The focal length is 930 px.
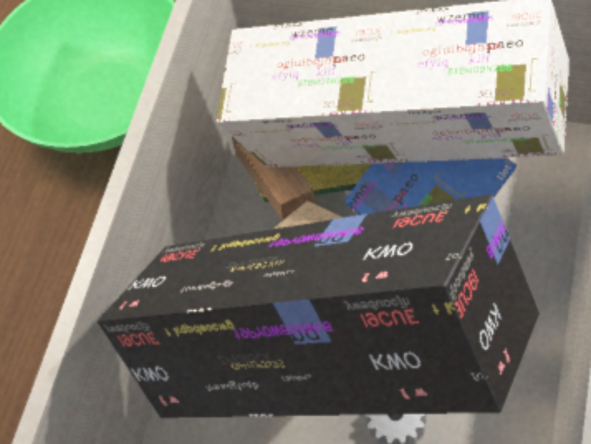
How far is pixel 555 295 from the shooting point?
67.0cm

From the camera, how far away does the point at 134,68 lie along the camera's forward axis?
31.98 inches

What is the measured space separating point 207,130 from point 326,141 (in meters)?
0.135

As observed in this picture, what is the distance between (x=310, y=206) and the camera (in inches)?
24.17

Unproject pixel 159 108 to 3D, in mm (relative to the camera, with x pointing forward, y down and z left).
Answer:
(595, -72, 86)

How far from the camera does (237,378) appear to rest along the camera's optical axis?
1.524ft

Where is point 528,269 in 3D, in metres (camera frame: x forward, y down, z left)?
(0.682, 0.035, -0.173)

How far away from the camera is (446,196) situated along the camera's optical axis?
615mm

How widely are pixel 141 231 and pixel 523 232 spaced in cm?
28.8

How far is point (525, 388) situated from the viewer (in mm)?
641

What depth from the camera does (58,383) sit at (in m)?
0.513

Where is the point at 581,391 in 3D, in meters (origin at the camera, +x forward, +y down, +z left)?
(0.495, 0.092, -0.155)

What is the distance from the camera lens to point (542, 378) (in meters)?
0.643

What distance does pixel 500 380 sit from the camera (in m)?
0.399
